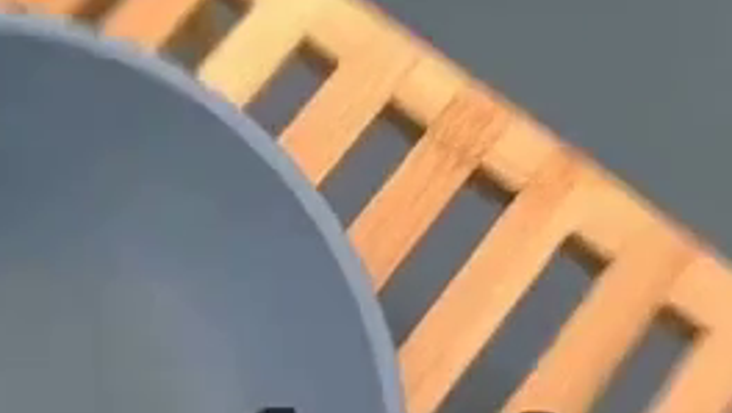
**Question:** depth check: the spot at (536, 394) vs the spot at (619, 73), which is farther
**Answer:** the spot at (619, 73)

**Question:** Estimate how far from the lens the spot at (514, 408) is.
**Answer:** 20.7cm

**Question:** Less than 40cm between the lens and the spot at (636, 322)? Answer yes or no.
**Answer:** yes

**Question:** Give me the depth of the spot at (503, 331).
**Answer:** 21.6cm

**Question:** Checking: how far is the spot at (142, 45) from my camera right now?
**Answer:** 22.8cm

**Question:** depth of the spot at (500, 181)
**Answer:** 22.4cm

